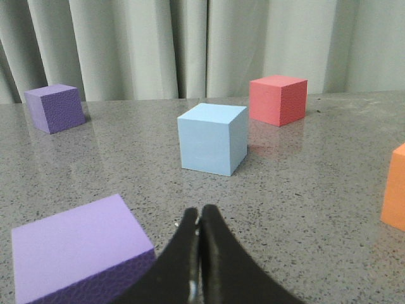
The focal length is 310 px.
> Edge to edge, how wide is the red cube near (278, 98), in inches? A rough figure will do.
3 in
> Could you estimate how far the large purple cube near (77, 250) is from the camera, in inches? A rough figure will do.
6 in
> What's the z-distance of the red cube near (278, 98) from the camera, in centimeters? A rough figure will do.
45 cm
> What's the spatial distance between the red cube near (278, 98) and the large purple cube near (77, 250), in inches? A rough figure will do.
14 in
